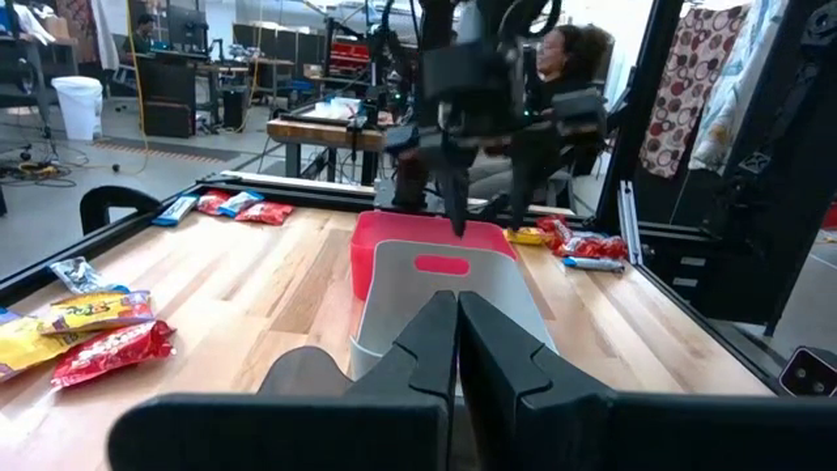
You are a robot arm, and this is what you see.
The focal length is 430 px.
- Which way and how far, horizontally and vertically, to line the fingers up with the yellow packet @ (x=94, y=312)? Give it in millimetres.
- 297 millimetres to the left; 130 millimetres down
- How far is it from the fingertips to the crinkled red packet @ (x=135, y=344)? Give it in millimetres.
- 335 millimetres
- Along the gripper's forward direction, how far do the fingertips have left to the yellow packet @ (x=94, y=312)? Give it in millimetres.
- 226 millimetres
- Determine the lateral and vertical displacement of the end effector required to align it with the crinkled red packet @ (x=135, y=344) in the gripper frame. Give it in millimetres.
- 239 millimetres to the left; 139 millimetres down
